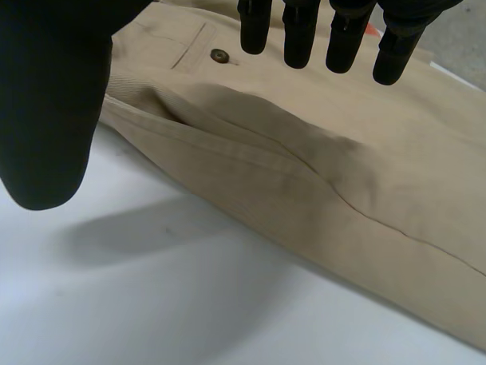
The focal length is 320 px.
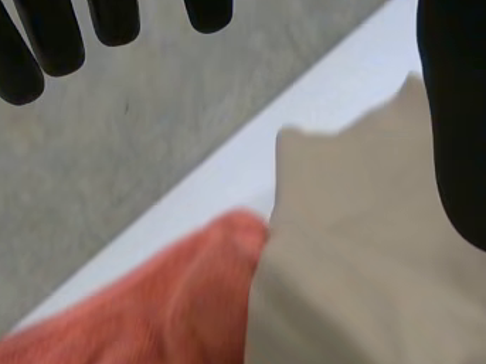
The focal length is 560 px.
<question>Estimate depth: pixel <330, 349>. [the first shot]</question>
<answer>128 millimetres</answer>
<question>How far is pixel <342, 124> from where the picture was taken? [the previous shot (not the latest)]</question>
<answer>243 millimetres</answer>
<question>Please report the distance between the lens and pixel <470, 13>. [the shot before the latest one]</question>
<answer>582 millimetres</answer>
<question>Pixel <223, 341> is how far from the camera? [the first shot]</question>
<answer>123 millimetres</answer>
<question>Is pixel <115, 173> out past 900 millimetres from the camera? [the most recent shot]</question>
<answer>no</answer>
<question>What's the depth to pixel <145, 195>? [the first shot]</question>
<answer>155 millimetres</answer>
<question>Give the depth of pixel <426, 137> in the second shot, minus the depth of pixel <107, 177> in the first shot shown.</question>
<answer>219 millimetres</answer>
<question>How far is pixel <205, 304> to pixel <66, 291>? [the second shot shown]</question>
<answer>354 millimetres</answer>
